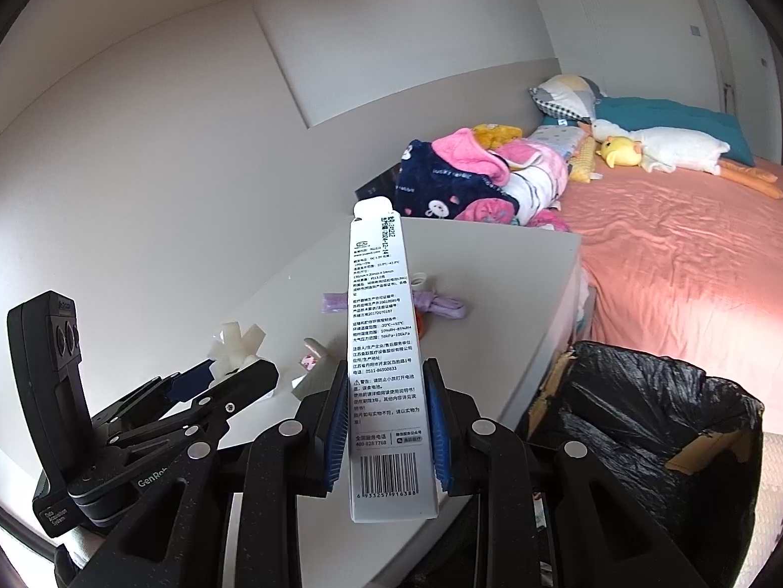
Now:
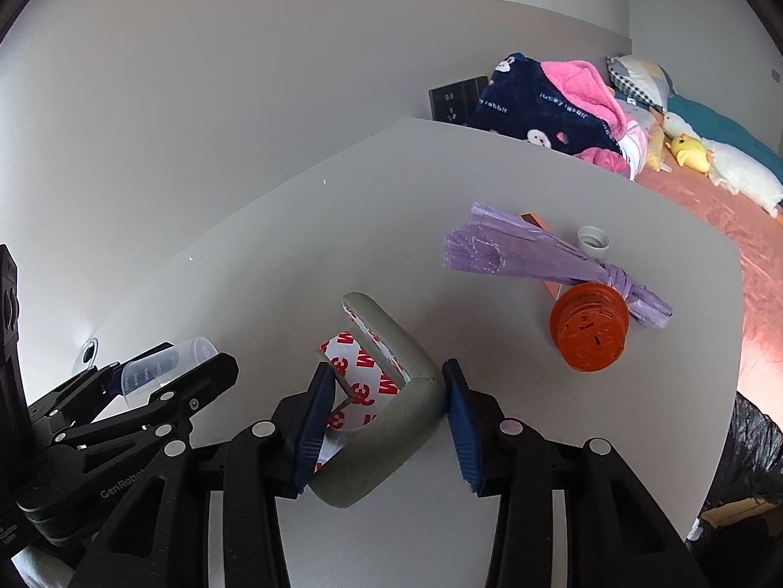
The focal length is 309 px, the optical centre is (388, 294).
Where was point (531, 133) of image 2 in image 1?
[431, 203]
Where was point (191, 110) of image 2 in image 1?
[199, 243]
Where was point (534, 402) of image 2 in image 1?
hidden
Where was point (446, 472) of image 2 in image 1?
hidden
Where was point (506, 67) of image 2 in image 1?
[408, 155]
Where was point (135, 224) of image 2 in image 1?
[175, 316]
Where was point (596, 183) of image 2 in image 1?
[452, 236]
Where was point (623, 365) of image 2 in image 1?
[433, 342]
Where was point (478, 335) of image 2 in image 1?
hidden
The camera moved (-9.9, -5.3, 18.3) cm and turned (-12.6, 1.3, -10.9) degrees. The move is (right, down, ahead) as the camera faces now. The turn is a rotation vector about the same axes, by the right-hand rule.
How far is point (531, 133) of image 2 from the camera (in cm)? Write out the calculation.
In image 1: (431, 203)
Lens distortion: too large to triangulate
Depth by eye ≈ 40.1 cm
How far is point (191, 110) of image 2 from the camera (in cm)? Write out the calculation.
In image 1: (199, 243)
Lens distortion: too large to triangulate
Depth by eye ≈ 23.5 cm
